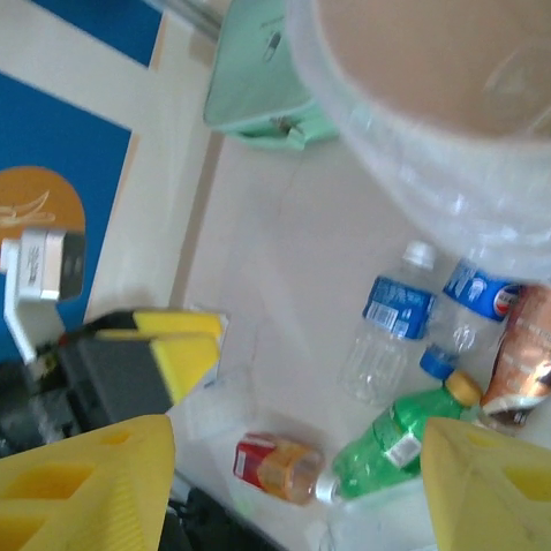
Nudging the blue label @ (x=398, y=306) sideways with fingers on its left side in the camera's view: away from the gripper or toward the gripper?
away from the gripper

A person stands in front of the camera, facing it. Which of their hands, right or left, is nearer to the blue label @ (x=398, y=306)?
left

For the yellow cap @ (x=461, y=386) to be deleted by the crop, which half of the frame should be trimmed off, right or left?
right

